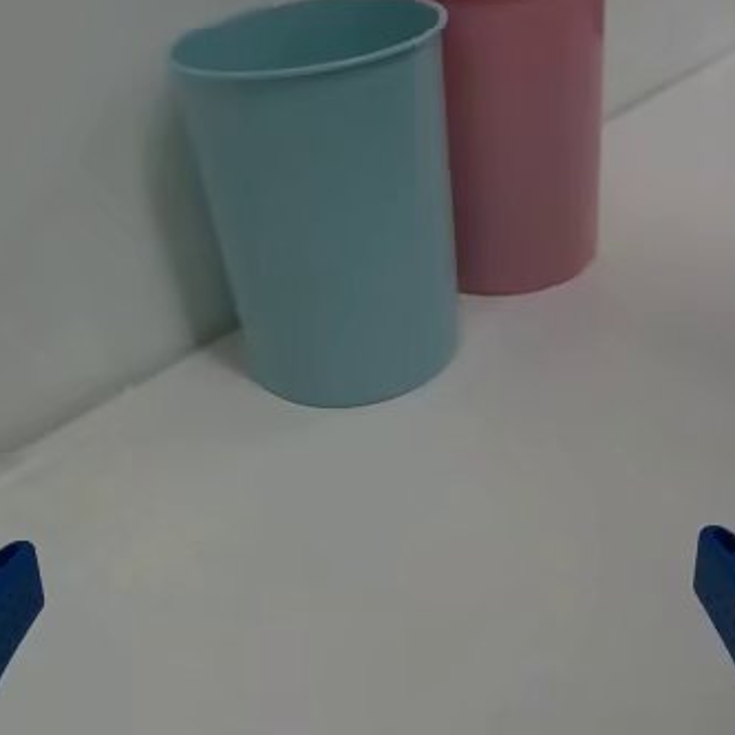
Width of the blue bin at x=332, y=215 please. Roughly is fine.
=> 6 in.
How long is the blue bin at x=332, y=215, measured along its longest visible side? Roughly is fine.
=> 11 in.
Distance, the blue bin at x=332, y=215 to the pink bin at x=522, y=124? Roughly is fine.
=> 7 in.
